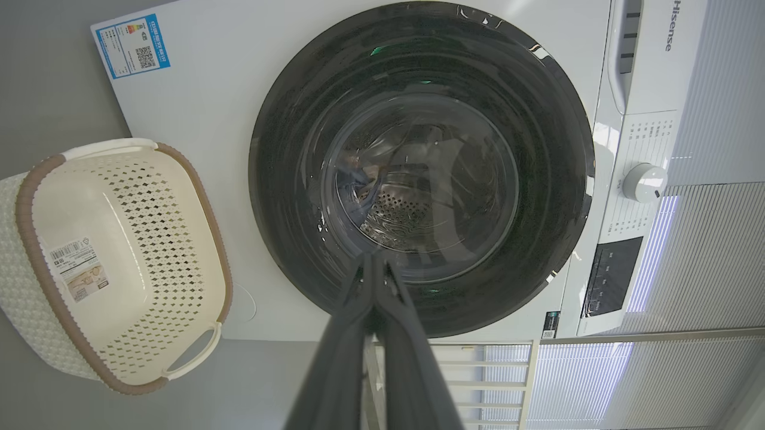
Is the white dial less than 0.03 m wide from edge to edge? True or false? false
What 3D move in camera directions (left/right, up/down, forward/back) takes the basket at 115,276 to the position of the white dial at 643,184? right by 0.751 m; up by 0.135 m; back by 0.037 m
Looking from the basket at 115,276 in the image, is the white washing machine at 383,124 up or down? up
Moving the white dial horizontally to reach the white washing machine at 383,124: right or left? left
